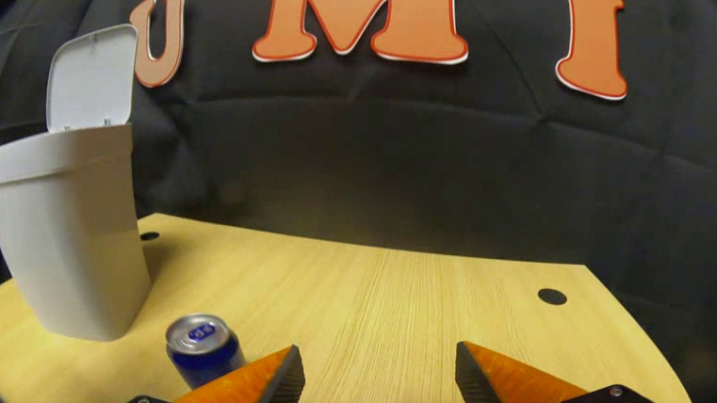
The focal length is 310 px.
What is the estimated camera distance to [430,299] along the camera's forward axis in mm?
405

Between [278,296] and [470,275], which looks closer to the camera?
[278,296]

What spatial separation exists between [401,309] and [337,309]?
0.09 meters

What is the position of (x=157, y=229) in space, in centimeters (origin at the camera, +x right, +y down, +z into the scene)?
(-46.2, 6.5, 58.0)

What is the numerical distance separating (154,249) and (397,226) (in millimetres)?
480

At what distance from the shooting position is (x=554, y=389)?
7.3 cm

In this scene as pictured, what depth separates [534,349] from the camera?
283 millimetres

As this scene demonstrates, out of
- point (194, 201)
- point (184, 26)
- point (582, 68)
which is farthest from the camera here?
point (194, 201)

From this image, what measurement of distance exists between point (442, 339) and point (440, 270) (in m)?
0.19

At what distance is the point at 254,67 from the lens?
1.507 feet

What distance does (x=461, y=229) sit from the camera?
0.53 metres

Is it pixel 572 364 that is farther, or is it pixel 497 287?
pixel 497 287

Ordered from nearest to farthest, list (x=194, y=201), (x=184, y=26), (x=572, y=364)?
(x=572, y=364) < (x=184, y=26) < (x=194, y=201)

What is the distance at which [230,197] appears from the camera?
0.60m

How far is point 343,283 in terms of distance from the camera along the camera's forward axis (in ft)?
1.44

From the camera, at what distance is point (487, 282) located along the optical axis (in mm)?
457

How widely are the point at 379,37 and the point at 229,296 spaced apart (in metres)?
0.48

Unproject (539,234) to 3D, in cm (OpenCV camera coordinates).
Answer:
(34.6, 6.9, 50.0)

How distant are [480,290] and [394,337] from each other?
0.616ft

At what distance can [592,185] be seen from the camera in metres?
0.43

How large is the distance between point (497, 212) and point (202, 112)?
60.3 centimetres

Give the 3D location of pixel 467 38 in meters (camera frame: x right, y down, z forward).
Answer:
(0.163, -0.286, 0.376)

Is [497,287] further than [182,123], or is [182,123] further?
[182,123]
